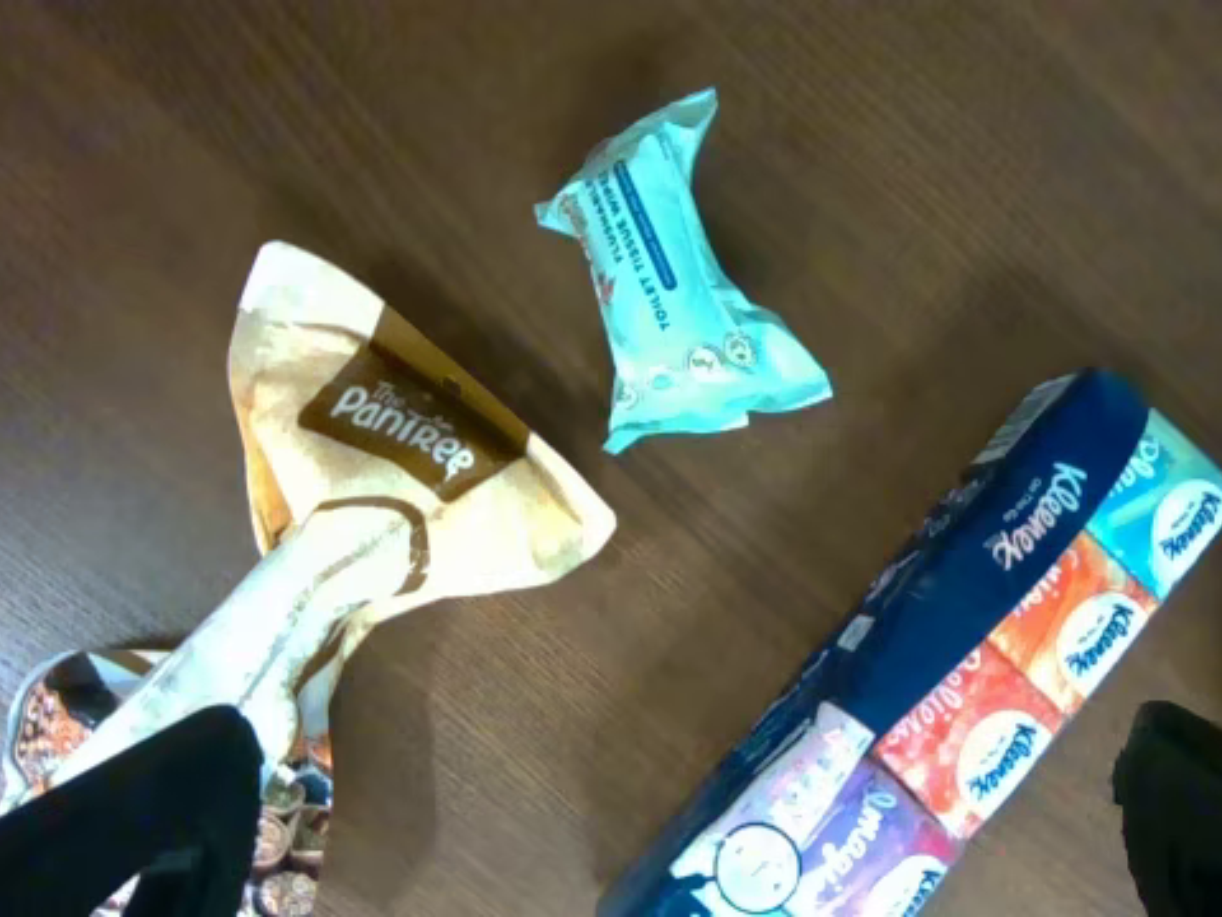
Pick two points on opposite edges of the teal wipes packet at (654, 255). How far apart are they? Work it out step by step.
Real size ≈ 11.0 cm
Opposite edges: (609, 141), (723, 430)
Size in the image = √((723 - 609)² + (430 - 141)²) = 311 px
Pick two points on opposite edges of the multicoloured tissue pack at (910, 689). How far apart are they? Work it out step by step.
Real size ≈ 7.8 cm
Opposite edges: (839, 629), (1020, 782)
Size in the image = √((1020 - 839)² + (782 - 629)²) = 237 px
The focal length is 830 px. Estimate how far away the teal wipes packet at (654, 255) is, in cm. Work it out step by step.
Distance from the camera = focal length × real size / size in the image = 830 × 11.0 / 311 = 29.4 cm
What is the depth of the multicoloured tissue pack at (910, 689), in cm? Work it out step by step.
Distance from the camera = focal length × real size / size in the image = 830 × 7.8 / 237 = 27.3 cm
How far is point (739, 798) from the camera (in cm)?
26.5
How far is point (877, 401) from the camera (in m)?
0.341
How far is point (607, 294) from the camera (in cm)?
28.8
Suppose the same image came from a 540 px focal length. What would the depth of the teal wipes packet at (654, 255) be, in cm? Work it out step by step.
Distance from the camera = focal length × real size / size in the image = 540 × 11.0 / 311 = 19.1 cm
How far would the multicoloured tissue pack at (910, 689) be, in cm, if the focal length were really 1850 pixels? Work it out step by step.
Distance from the camera = focal length × real size / size in the image = 1850 × 7.8 / 237 = 60.9 cm
